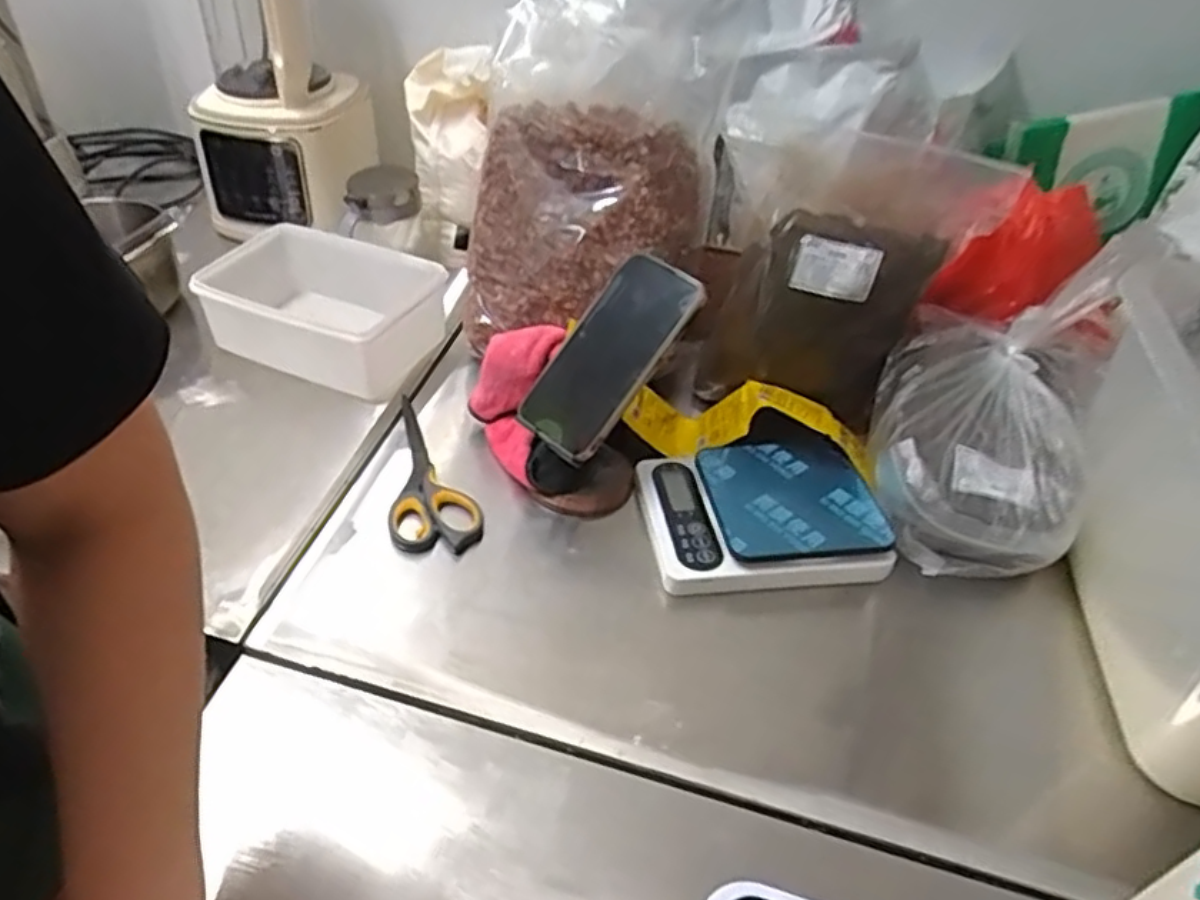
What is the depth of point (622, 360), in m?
0.62
